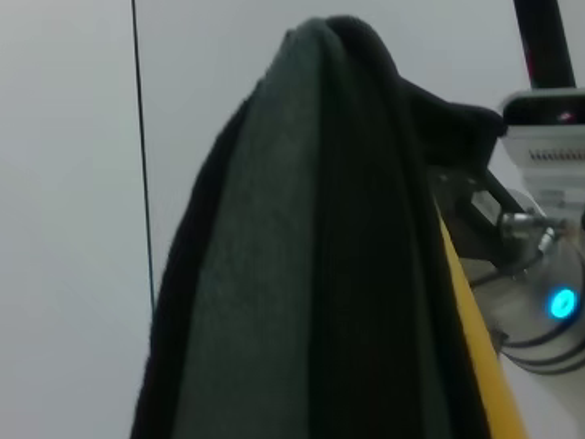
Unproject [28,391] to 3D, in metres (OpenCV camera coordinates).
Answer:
(-0.205, 0.134, 0.749)

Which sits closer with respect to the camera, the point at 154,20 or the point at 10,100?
the point at 10,100

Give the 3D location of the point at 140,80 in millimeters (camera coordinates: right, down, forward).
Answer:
(-160, -146, 1021)

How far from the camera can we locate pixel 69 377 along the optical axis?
800 millimetres

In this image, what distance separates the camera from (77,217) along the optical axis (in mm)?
867

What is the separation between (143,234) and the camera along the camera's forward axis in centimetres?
94.7

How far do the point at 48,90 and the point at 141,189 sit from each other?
0.470 feet

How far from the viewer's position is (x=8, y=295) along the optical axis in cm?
75.7

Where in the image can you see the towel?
[327, 362]

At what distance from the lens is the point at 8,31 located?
0.85 metres

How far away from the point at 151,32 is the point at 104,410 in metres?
0.42

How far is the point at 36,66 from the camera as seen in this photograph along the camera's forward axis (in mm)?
870

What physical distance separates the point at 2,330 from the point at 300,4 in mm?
455

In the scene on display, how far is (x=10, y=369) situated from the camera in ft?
2.42

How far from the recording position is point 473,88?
34.70 inches

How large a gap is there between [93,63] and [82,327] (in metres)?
0.28
